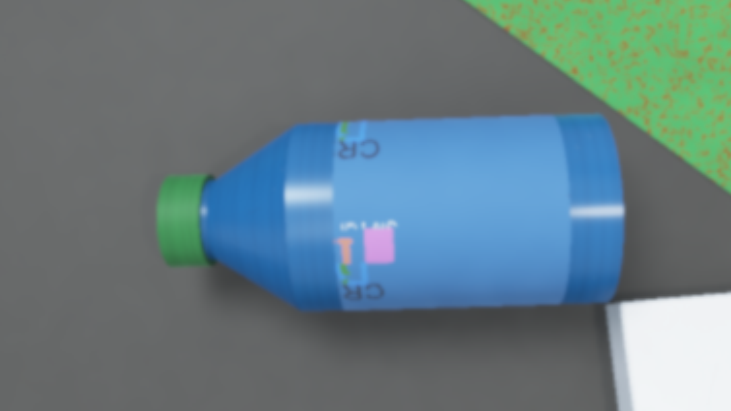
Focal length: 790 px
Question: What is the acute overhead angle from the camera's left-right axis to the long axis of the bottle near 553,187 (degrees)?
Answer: 1

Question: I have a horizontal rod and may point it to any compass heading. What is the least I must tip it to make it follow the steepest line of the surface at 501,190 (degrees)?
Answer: 2

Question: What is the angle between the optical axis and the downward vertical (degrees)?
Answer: 10

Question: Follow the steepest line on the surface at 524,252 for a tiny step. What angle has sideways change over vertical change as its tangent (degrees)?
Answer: 57

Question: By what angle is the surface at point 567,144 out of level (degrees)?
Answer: 31

